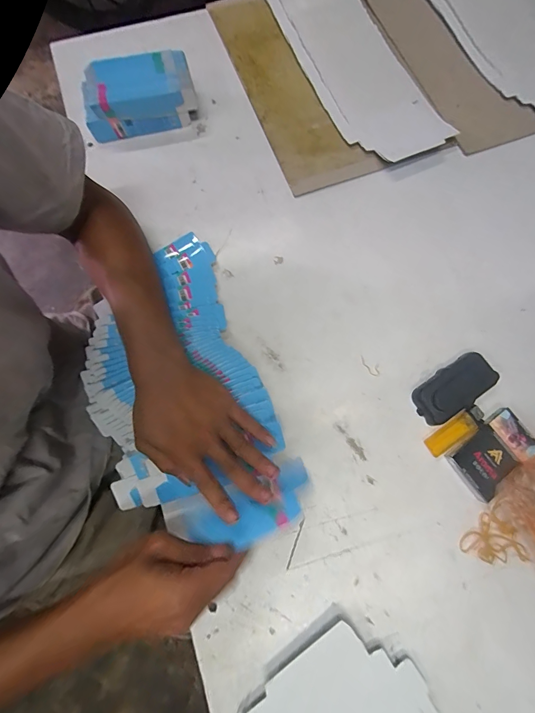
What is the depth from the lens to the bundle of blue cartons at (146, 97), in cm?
51.7
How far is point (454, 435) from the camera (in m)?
0.403
